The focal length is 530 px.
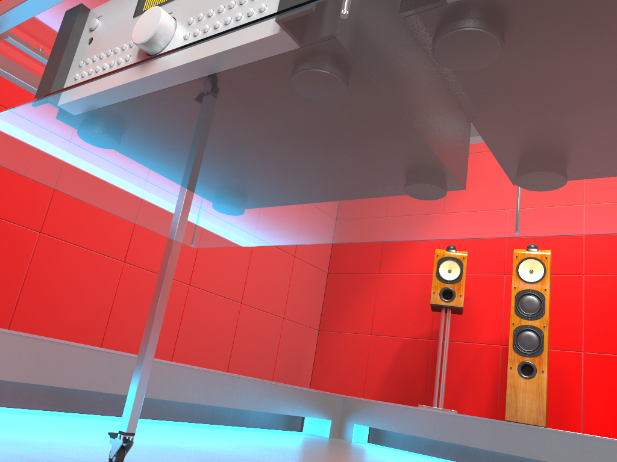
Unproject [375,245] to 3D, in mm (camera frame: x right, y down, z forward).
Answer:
(562, 118, 4467)

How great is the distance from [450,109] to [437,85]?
0.04 m

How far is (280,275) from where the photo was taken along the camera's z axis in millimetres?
4109

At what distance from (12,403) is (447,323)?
2425 mm

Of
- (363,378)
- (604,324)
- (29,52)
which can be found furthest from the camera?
(363,378)

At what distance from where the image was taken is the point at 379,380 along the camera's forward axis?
4.04 m

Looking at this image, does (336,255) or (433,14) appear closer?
(433,14)

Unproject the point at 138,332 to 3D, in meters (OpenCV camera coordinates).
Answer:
(-0.97, 0.58, 3.04)

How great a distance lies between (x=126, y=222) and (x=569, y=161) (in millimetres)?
2777

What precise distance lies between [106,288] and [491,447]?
2.18 m

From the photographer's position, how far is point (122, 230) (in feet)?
9.78

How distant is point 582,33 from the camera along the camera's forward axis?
375 mm

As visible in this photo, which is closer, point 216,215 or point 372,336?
point 216,215

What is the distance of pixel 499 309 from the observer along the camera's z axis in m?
3.72

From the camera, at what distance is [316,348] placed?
4467mm

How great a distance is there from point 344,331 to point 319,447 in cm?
199

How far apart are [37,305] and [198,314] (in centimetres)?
105

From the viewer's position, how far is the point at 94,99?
0.59m

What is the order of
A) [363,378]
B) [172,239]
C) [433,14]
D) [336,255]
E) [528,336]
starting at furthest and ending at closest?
[336,255] → [363,378] → [528,336] → [172,239] → [433,14]

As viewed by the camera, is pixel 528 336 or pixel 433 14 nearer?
pixel 433 14

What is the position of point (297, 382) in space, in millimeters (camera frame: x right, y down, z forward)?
(-84, 1205, 4233)

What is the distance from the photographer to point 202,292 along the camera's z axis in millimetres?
3447

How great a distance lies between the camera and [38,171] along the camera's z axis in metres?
0.86
